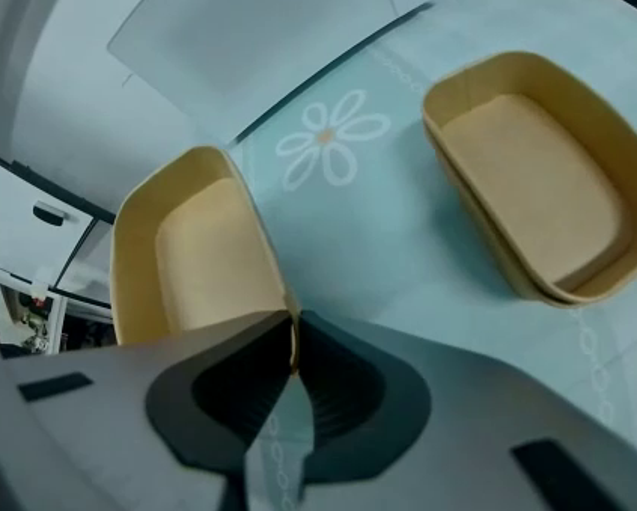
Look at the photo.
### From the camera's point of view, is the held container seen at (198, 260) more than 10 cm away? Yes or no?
Yes

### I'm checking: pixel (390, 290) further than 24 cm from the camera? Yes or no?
No

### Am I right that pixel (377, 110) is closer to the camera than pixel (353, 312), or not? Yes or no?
No

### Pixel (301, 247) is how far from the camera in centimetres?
About 23 cm

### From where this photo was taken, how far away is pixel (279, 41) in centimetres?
About 22 cm

